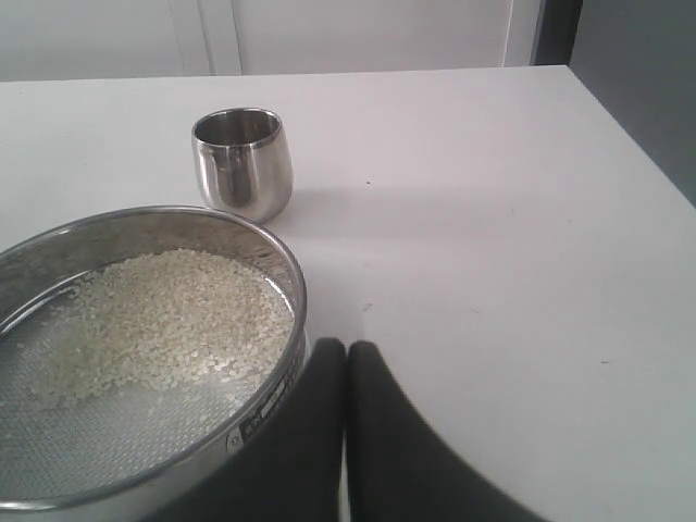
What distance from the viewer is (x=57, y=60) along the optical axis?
115.7 cm

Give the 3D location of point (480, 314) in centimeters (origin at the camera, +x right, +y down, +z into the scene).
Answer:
(8.6, 5.0, 34.8)

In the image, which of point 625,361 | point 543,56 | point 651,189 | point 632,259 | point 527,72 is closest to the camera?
point 625,361

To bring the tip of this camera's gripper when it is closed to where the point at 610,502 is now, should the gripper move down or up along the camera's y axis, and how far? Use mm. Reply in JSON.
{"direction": "down", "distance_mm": 90}

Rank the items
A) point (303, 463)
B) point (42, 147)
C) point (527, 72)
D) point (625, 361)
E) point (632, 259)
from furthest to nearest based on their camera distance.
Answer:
point (527, 72) > point (42, 147) > point (632, 259) > point (625, 361) > point (303, 463)

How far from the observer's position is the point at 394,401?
90mm

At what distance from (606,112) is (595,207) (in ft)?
0.634

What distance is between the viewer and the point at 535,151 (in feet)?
1.697

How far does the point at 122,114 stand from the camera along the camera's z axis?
0.631 meters

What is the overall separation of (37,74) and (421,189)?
3.494ft

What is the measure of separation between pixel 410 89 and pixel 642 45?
0.335m

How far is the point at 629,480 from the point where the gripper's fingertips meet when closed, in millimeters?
210

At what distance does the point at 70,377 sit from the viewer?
315 mm

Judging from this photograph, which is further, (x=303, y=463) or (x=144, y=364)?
(x=144, y=364)

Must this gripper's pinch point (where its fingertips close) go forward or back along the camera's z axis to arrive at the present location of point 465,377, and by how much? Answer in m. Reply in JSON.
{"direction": "forward", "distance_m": 0.188}

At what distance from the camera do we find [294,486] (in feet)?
0.213

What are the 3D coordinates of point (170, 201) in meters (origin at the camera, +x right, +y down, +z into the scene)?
(-0.156, -0.032, 0.475)

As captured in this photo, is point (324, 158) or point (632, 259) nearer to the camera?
point (632, 259)

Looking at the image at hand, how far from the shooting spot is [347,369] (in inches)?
3.98

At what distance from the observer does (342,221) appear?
1.439 ft

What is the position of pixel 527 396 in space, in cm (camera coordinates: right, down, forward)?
(10.0, 8.7, 29.7)

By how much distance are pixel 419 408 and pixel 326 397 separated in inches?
8.58

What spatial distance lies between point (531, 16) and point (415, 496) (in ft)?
3.833

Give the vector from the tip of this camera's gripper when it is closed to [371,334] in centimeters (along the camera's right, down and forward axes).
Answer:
(1.6, 2.9, 21.8)

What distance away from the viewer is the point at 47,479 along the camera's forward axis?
0.271 meters

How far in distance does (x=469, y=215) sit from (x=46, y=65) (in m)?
1.100
